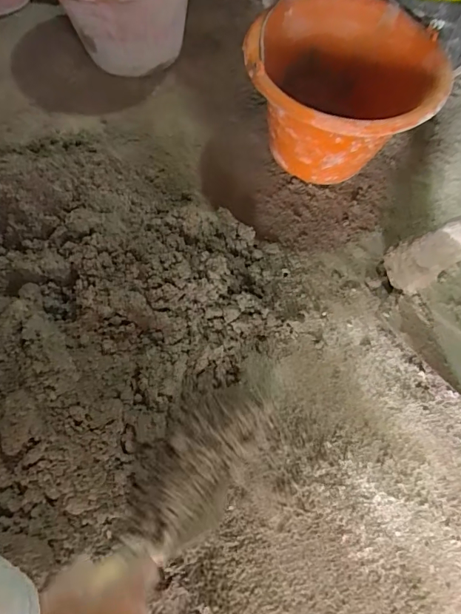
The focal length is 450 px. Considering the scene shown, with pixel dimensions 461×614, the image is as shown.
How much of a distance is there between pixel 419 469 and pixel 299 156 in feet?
1.406

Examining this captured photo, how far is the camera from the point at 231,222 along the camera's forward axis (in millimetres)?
596

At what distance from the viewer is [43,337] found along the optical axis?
0.461 meters

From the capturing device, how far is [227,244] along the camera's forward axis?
0.588 m

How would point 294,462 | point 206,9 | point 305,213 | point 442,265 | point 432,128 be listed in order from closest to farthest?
point 294,462 < point 442,265 < point 305,213 < point 432,128 < point 206,9

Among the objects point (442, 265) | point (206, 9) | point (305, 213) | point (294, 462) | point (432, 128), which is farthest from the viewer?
point (206, 9)

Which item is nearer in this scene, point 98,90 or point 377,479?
point 377,479

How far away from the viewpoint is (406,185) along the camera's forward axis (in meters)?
0.692

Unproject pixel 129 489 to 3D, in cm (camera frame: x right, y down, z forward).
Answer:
(-10.4, 18.8, 46.0)

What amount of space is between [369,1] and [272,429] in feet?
1.924

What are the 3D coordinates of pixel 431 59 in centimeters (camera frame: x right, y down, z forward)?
(26.3, -32.4, 58.2)

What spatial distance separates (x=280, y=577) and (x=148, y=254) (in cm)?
35.6

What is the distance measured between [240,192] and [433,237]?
28.4 centimetres

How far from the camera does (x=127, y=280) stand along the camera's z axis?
1.653ft

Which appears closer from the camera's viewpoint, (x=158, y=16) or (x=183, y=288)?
(x=183, y=288)

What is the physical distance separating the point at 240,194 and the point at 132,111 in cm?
23.4

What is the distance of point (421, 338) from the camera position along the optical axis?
0.562 metres

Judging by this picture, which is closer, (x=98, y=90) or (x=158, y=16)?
(x=158, y=16)

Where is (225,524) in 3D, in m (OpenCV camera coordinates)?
(-0.006, 0.222, 0.458)

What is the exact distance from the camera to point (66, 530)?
42.5 cm

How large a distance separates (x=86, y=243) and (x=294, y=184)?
13.05 inches

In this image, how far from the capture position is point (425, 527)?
47.4 centimetres

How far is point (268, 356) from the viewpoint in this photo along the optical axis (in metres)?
0.543
